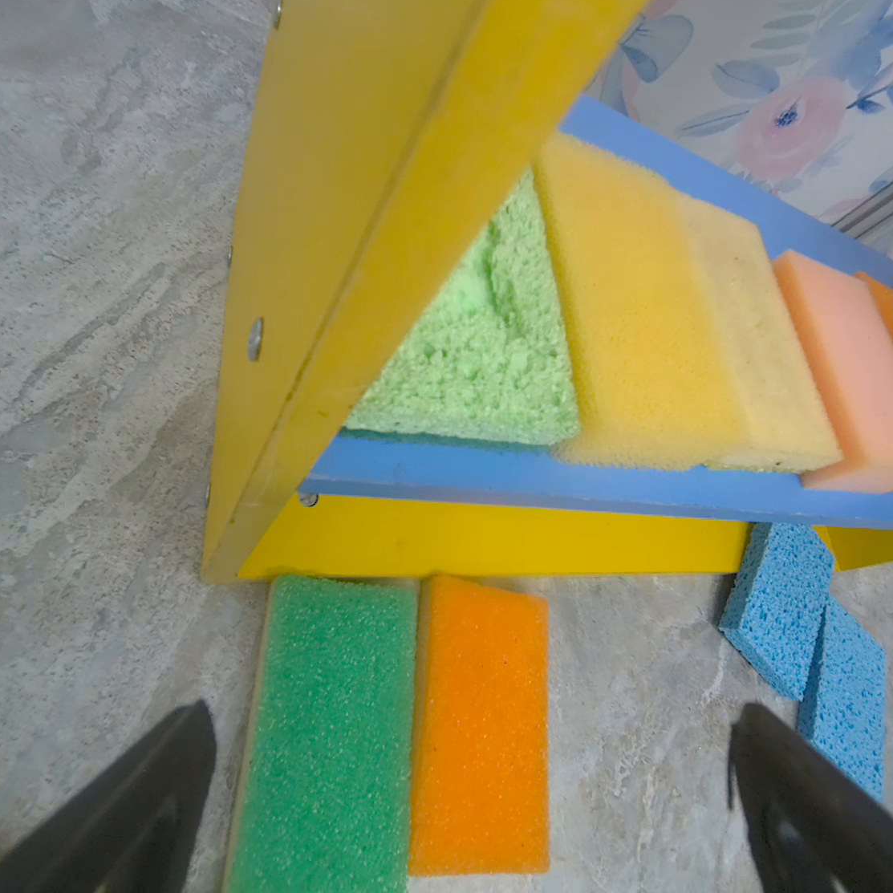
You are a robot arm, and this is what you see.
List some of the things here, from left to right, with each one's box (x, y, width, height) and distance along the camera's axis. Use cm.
- green sponge: [225, 576, 191, 317], 21.3 cm
- green sponge: [347, 172, 232, 273], 14.9 cm
- orange sponge: [409, 577, 140, 299], 24.2 cm
- yellow sponge: [536, 134, 208, 336], 16.9 cm
- yellow sponge: [675, 193, 167, 280], 20.9 cm
- blue sponge: [720, 524, 114, 176], 38.7 cm
- blue sponge: [798, 599, 88, 200], 39.6 cm

